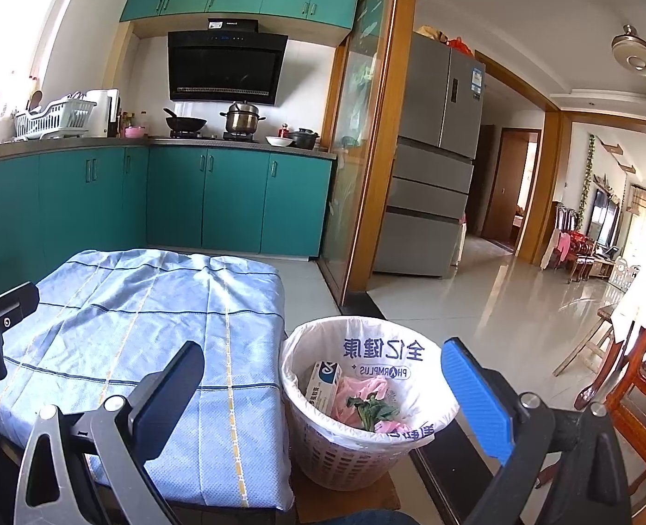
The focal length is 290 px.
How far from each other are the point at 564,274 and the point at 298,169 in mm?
4098

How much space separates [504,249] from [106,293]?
479.9 centimetres

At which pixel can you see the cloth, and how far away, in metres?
(143, 313), 0.392 metres

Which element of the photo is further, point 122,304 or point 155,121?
point 155,121

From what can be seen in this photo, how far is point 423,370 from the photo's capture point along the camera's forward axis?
0.465 m

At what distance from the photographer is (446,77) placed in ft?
5.143

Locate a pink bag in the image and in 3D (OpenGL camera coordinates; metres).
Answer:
(348, 406), at (0.041, -0.230, -0.414)

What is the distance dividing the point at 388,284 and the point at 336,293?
515 millimetres

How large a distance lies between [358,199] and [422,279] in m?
1.050

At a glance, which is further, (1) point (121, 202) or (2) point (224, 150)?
(2) point (224, 150)

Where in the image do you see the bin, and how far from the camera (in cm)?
[356, 452], 31.2 cm

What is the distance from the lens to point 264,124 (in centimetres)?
208.6

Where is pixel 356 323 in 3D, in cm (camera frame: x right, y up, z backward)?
(6.2, -11.4, -52.1)

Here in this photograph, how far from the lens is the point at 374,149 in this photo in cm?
126.2

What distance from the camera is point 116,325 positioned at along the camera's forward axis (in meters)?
0.344

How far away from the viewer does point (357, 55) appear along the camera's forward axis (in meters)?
1.515

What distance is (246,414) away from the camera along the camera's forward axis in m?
0.268

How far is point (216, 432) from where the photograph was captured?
234mm

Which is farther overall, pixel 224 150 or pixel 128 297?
pixel 224 150

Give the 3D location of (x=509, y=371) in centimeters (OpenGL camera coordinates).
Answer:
(95.7, -56.3, -115.9)

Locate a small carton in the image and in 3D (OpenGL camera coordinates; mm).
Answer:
(325,385), at (3, -206, -450)
